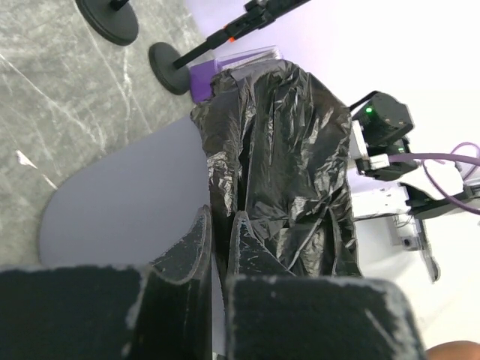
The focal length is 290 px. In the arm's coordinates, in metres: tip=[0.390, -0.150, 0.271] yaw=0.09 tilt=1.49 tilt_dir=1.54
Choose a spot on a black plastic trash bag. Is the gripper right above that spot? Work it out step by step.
Black plastic trash bag: at (274, 127)
Going straight down, the gripper lands at: (6, 277)
Offset right in the image: about 0.040 m
Offset up in the image: about 0.084 m
Image right, in the arm's axes = (cos(yaw), sin(yaw)) = (cos(0.09), sin(0.09)) = (0.996, 0.090)
Image up, in the arm's axes = (-sin(yaw), cos(yaw)) = (-0.090, 0.996)
Move = offset right * image right + offset up * image up = 0.040 * (0.996, 0.090) + 0.084 * (-0.090, 0.996) = (0.032, 0.087) m
Goal = tip + move = (0.390, -0.150) + (0.032, 0.087) = (0.422, -0.063) m
Distance to move = sqrt(0.032^2 + 0.087^2) = 0.093 m
Lined up (within 0.02 m)? 0.093 >= 0.02, so no
